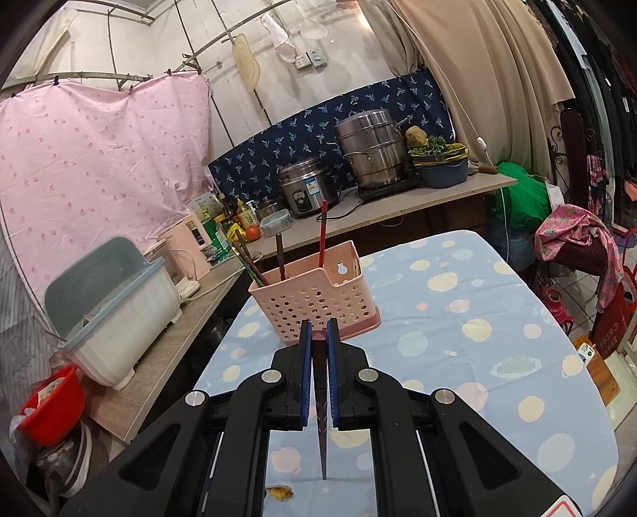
What depth would a depth sensor at the camera report for point <286, 282>? Answer: 376 millimetres
Could you work out the distance between point <264, 151> and point <276, 339>? Answer: 1163 millimetres
How far into the scene is point <276, 339>, counting from the camera? Answer: 499 millimetres
hey which is further back, point <142, 388> or point <425, 229> Answer: Point <425, 229>
